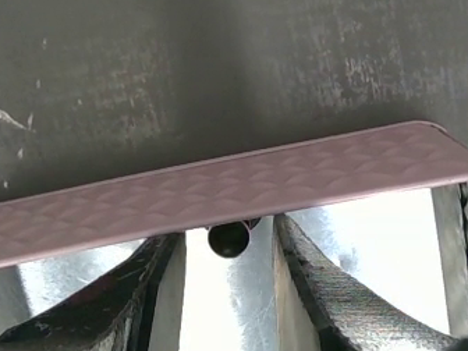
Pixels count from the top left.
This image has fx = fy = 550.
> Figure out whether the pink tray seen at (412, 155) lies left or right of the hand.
From what I can see, right.
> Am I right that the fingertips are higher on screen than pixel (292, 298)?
Yes.
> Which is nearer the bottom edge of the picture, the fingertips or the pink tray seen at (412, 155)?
The fingertips are nearer the bottom of the picture than the pink tray seen at (412, 155).
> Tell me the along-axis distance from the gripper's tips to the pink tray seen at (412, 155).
About 0.010m along the axis.
